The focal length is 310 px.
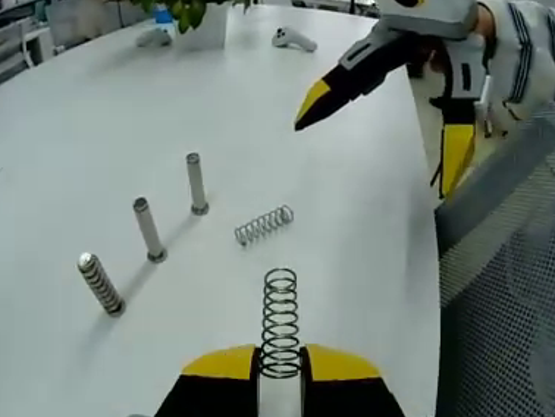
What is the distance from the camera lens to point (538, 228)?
0.626 ft

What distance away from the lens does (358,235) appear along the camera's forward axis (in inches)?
10.56

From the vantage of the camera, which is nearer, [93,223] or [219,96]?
[93,223]

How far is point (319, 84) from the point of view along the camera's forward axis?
257mm

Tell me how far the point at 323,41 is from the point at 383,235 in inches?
30.87

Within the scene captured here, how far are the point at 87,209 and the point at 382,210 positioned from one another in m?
0.300

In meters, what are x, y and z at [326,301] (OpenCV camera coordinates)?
(0.036, 0.069, 0.219)

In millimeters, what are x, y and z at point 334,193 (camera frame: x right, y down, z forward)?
(57, -16, 310)

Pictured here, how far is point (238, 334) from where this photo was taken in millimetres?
198

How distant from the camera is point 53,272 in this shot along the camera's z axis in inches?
8.60

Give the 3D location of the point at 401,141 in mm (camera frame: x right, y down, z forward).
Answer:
(172, -93, 400)

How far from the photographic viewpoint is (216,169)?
331 millimetres

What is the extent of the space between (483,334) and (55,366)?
0.331 m

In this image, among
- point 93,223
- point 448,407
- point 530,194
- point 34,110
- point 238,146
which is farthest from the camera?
point 34,110

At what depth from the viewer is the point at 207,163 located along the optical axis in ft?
1.112

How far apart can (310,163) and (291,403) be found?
0.823 feet

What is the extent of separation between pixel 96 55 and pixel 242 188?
2.788ft

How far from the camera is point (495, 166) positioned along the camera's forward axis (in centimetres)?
23.8

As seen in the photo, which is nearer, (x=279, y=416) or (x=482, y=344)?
(x=279, y=416)

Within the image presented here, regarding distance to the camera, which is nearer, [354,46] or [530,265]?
[530,265]

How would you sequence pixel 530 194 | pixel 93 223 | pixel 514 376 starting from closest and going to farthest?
pixel 514 376 < pixel 530 194 < pixel 93 223

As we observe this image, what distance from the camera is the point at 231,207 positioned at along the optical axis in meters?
0.289

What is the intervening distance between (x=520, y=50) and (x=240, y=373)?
0.306 m
